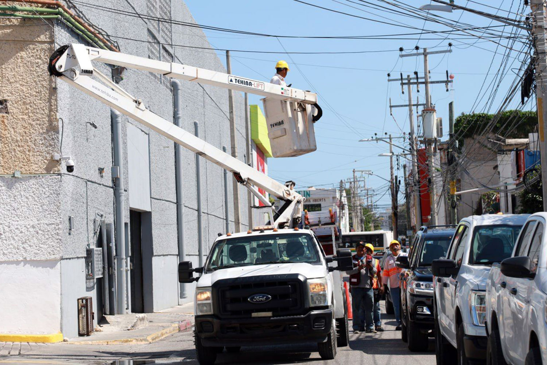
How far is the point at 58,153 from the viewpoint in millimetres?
15758

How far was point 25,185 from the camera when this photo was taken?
15.7 m

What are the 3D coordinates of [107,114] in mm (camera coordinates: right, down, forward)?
(-4393, -1795, 19516)

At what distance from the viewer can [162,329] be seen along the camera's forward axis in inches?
709

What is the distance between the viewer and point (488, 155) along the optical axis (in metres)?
57.8

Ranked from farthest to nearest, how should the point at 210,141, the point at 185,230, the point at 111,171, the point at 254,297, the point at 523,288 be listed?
1. the point at 210,141
2. the point at 185,230
3. the point at 111,171
4. the point at 254,297
5. the point at 523,288

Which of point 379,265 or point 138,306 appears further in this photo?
point 138,306

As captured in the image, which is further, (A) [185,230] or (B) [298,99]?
(A) [185,230]

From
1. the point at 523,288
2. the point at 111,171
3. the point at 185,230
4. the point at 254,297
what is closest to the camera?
the point at 523,288

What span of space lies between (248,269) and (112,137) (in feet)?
31.6

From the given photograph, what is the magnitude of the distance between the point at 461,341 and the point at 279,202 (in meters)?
9.55

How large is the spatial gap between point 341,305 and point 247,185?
449 cm

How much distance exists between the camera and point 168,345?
15.2 metres

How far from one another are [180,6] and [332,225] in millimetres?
12741

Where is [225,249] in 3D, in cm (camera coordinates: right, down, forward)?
(-81, 113, 1243)

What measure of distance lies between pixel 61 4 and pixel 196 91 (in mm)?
17181

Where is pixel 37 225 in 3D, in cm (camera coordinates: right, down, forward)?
(-501, 91, 1569)

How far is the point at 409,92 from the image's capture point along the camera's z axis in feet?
171

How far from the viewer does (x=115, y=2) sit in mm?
20875

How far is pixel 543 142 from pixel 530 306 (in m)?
9.66

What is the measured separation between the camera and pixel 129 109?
1493 cm

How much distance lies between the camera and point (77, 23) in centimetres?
1702

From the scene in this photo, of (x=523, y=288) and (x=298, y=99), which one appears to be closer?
(x=523, y=288)
